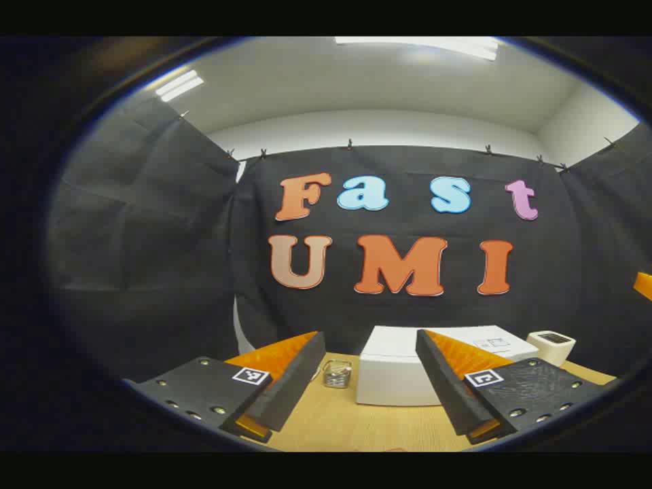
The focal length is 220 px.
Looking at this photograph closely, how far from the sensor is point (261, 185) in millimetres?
1022

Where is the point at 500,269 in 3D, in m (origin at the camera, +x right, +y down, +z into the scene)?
(0.671, 0.114, 0.635)

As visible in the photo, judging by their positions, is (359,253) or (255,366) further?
(359,253)

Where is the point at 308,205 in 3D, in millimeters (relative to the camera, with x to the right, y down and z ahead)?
(-84, -198, 958)

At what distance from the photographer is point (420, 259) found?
777 mm

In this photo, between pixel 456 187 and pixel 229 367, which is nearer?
pixel 229 367

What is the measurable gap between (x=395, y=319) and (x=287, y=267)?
521 millimetres

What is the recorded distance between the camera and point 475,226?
737 millimetres

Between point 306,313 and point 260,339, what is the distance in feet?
1.218

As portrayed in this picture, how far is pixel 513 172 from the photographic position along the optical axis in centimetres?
69.3

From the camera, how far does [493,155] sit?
0.739 meters

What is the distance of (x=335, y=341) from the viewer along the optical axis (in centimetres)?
82.9

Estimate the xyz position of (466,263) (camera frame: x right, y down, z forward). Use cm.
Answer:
(54.9, 8.8, 72.3)

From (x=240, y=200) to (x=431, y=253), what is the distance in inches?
37.76

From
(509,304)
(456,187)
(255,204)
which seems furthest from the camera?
(255,204)

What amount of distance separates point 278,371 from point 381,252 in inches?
30.59

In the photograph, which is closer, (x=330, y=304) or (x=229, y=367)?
(x=229, y=367)

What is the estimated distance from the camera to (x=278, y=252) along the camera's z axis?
0.972 m

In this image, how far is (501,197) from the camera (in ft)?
2.330

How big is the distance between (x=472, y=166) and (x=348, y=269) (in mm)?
792

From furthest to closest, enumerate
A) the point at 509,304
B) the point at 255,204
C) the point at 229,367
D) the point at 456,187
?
the point at 255,204 → the point at 456,187 → the point at 509,304 → the point at 229,367

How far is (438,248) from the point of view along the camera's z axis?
763mm

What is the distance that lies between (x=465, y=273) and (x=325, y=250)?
58.3 centimetres
